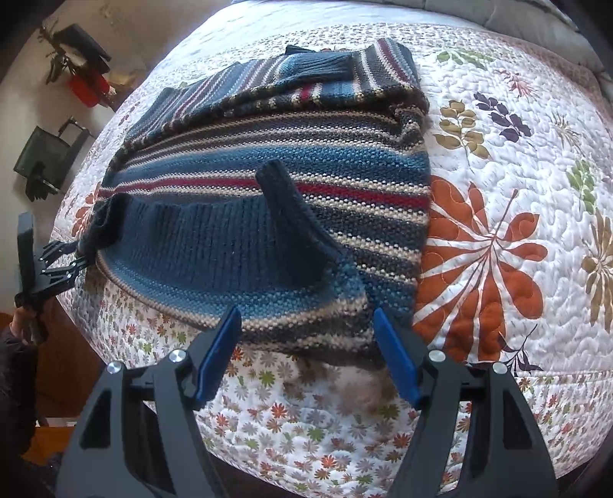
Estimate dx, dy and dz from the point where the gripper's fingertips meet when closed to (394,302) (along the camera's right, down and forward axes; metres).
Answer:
(0.055, -0.003, 0.014)

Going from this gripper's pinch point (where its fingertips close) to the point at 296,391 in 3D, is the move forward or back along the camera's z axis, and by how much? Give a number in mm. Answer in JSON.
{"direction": "forward", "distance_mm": 28}

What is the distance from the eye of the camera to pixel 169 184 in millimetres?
246

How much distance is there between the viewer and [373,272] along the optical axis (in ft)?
0.505

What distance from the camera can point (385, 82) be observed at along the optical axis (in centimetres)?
17.9

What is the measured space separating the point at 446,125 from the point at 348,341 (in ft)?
0.726

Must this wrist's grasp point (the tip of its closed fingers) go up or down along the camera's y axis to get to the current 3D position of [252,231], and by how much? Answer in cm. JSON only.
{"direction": "up", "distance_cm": 5.2}

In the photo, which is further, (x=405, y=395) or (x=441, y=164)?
(x=441, y=164)

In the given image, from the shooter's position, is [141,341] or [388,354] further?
[141,341]

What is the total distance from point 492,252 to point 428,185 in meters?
0.072

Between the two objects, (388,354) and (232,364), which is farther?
(232,364)

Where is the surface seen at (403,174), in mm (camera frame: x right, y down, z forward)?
(73, -60, 164)

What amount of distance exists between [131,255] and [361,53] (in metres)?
0.397

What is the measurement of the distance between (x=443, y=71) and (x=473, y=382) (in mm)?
360

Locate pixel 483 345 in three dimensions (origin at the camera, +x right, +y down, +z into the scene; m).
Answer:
(0.127, 0.068, 0.125)

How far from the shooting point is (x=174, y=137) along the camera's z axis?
285 mm

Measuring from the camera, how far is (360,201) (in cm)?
17.0

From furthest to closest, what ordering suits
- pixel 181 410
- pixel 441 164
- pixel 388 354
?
pixel 441 164 → pixel 388 354 → pixel 181 410

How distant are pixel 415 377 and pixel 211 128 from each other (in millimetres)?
326

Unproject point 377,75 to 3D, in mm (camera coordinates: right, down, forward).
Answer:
(76, -192, 195)

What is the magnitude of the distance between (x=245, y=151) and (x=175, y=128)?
0.534ft

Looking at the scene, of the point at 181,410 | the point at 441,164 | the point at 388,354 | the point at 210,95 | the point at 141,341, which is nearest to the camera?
the point at 181,410

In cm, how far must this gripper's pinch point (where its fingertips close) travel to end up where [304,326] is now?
2.3

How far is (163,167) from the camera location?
0.265 meters

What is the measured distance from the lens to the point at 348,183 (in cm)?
17.7

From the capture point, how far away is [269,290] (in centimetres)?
16.3

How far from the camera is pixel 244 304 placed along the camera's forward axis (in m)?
0.162
